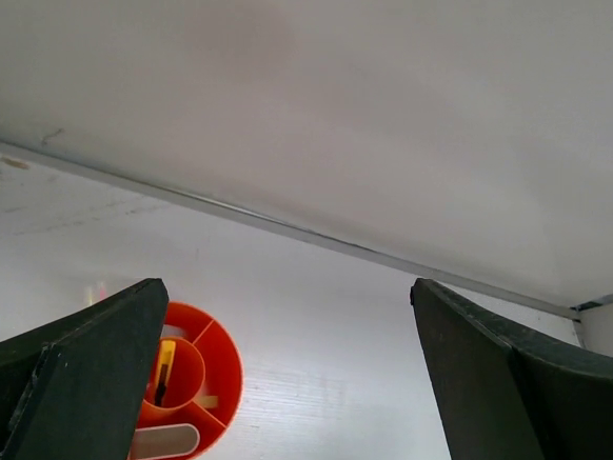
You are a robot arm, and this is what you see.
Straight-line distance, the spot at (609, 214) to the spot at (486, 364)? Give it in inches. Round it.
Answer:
26 inches
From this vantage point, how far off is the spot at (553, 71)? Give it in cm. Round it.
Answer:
41 centimeters
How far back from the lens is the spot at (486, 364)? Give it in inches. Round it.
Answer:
4 inches
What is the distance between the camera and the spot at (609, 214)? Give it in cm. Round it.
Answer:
61 centimeters
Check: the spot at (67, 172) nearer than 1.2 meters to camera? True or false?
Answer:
true
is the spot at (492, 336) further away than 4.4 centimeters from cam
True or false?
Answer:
true
